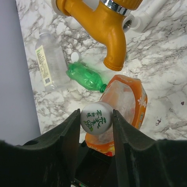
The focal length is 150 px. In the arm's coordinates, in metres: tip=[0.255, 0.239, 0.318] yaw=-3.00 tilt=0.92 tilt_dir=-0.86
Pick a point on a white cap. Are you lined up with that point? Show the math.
White cap: at (96, 117)
Going straight down, the gripper lands at: (97, 114)
Gap right in the picture ≈ 0.006 m
Gap up in the picture ≈ 0.001 m
Picture right, in the arm's axes = (cos(yaw), sin(yaw)) = (cos(-3.00), sin(-3.00)) = (-0.990, -0.141)
Picture up, in the arm's axes = (-sin(yaw), cos(yaw)) = (0.141, -0.990)
Move = gap right × picture right + gap up × picture up = 0.006 × (-0.990, -0.141) + 0.001 × (0.141, -0.990) = (-0.006, -0.002) m
Goal = tip + move = (0.255, 0.239) + (-0.006, -0.002) = (0.249, 0.237) m
Distance to move = √((-0.006)² + (-0.002)²) = 0.006 m
Lined up (within 0.02 m)? 0.006 < 0.02, so yes
